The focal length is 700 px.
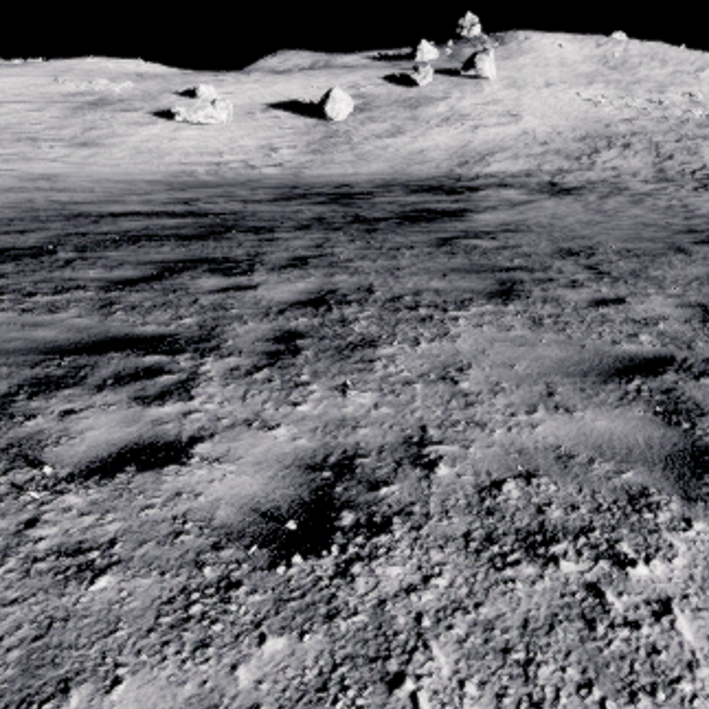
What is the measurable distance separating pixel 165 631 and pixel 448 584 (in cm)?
108

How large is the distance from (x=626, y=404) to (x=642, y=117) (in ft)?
171

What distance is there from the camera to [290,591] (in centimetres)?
280

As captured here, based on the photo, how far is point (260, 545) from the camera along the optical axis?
3067 millimetres

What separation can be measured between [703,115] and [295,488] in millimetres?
58513

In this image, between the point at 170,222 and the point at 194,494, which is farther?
the point at 170,222

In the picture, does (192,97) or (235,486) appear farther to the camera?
(192,97)

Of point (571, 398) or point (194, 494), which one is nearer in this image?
point (194, 494)

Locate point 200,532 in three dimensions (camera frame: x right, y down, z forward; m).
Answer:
(-0.66, 0.74, 3.13)

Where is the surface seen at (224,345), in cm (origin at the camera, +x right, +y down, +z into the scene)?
(-103, -10, 554)

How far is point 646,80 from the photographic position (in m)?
63.2

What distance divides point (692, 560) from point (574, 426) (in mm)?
1332

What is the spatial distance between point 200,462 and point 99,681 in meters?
1.46

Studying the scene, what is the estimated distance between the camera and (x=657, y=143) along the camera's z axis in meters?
40.0

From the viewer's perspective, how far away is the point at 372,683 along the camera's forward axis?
7.91ft

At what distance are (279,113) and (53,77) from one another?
19398 millimetres

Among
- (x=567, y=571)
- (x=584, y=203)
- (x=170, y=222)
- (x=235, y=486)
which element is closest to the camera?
(x=567, y=571)

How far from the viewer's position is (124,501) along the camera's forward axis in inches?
130

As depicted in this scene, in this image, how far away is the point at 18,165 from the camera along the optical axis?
29598 millimetres

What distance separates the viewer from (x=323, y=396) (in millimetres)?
4667

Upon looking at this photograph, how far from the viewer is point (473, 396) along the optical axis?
483 cm

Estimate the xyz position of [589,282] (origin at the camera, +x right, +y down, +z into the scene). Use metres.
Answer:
(2.96, -0.97, 8.97)

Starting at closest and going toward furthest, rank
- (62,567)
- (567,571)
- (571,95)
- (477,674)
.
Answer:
(477,674)
(62,567)
(567,571)
(571,95)
